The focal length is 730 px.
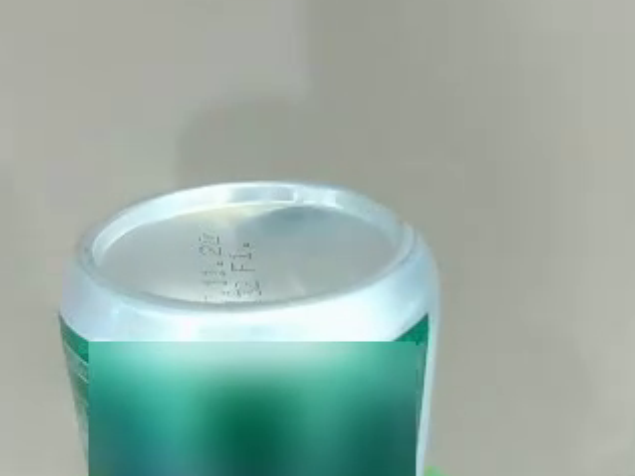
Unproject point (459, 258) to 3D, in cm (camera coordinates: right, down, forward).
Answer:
(5.2, 0.7, 26.4)

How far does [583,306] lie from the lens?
0.893ft

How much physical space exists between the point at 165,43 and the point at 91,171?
0.178 ft

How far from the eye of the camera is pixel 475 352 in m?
0.28

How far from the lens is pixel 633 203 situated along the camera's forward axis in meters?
0.26

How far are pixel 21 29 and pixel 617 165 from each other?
0.707 ft

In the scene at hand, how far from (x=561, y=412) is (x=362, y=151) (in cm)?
14.2

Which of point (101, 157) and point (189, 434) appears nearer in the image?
point (189, 434)

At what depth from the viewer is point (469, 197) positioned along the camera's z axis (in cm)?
25.4

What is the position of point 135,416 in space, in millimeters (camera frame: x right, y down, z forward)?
(-24, 24, 95)

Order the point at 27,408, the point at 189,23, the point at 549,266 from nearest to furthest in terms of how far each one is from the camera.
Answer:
1. the point at 189,23
2. the point at 549,266
3. the point at 27,408

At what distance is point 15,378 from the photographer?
288mm

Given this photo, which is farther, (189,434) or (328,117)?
(328,117)

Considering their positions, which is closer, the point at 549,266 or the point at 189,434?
the point at 189,434

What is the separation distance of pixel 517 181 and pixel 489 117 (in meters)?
0.03

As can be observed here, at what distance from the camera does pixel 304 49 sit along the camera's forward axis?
0.768 ft

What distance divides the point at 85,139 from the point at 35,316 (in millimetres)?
78

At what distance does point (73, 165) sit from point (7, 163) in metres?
0.03

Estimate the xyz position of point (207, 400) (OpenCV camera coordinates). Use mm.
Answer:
(-14, 21, 94)

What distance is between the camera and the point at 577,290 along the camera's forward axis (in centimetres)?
26.9

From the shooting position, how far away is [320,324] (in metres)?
0.10

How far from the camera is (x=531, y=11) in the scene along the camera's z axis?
22.8cm

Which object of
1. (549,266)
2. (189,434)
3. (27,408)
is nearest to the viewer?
(189,434)
